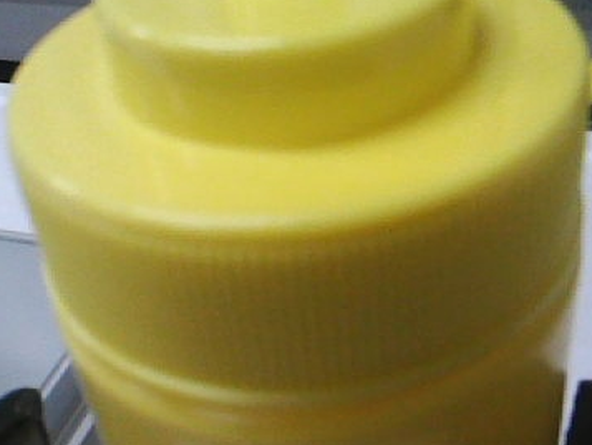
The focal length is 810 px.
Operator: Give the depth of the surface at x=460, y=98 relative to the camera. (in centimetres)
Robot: Close to 7.4 centimetres.
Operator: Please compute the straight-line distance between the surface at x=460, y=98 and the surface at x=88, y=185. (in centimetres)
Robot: It's about 3.4 centimetres.
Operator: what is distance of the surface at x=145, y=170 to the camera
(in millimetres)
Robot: Depth: 70 millimetres.
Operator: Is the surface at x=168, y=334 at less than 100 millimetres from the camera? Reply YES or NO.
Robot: YES
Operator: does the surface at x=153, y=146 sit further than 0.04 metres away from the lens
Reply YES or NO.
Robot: YES
